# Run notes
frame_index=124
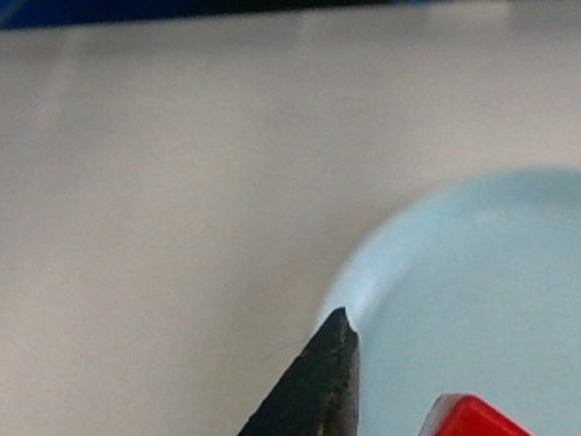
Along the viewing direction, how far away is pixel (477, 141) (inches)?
14.9 in
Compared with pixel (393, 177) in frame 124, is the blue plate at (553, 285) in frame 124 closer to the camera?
Yes
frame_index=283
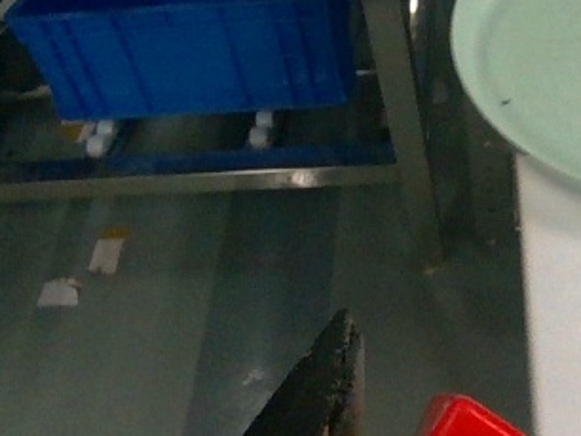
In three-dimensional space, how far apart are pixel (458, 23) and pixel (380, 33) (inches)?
17.0 in
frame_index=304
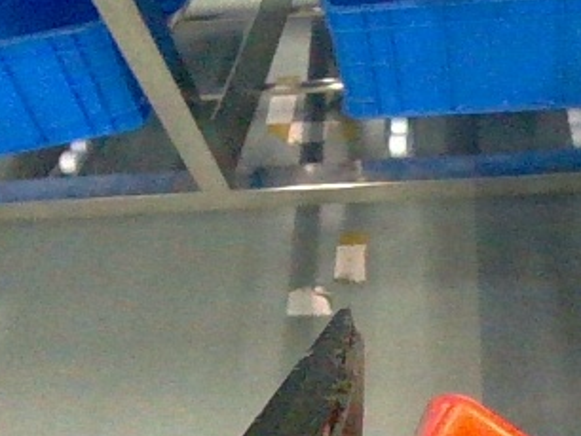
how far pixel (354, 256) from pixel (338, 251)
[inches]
1.1 in
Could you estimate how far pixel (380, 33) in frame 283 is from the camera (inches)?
30.3 in
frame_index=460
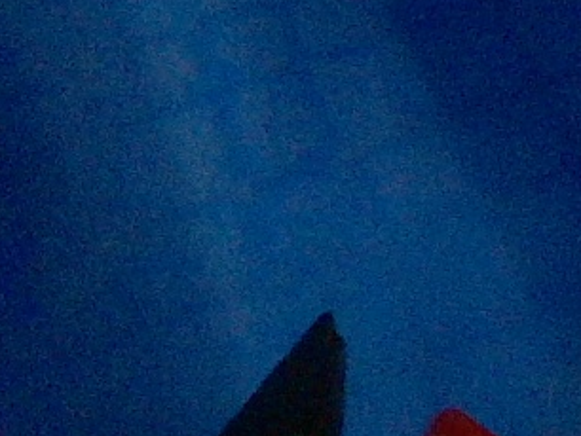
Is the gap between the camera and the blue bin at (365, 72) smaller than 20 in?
Yes
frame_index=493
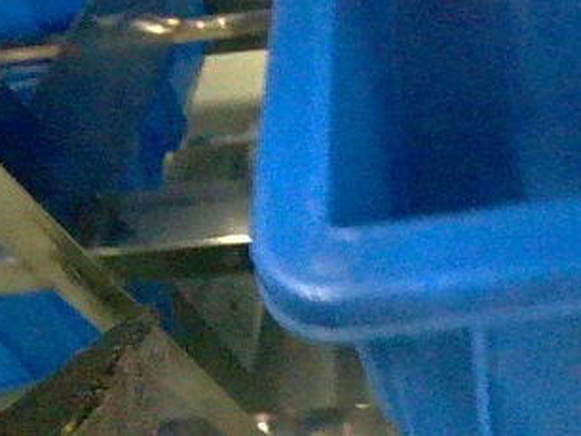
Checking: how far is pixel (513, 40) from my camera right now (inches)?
18.3 in
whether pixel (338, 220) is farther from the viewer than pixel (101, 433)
Yes
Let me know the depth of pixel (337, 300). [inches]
6.0 in
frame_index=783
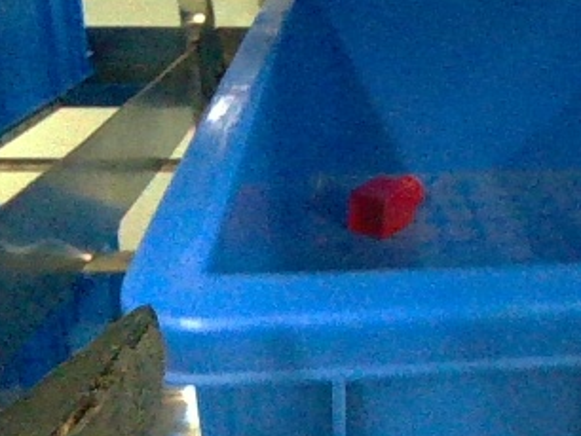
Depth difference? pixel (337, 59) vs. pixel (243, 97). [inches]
12.4 in
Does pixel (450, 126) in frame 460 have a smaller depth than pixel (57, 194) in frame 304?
Yes
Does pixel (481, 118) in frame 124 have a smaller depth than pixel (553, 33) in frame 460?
No
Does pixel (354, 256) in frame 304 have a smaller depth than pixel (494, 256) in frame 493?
No
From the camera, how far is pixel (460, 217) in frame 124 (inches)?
13.4 in
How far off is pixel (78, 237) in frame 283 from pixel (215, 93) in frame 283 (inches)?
18.0 in
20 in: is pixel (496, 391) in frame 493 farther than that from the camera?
No
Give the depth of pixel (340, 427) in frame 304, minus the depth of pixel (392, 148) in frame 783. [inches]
-21.8 in
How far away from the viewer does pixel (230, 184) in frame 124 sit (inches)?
15.8 in
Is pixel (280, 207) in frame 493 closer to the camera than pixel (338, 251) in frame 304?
Yes
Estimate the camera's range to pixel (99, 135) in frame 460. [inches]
10.4 in
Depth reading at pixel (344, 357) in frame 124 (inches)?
3.4 in
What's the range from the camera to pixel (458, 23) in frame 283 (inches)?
13.7 in
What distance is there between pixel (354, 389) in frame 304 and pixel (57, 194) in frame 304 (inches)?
39.5 in
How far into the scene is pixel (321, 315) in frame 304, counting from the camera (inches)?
45.3 in
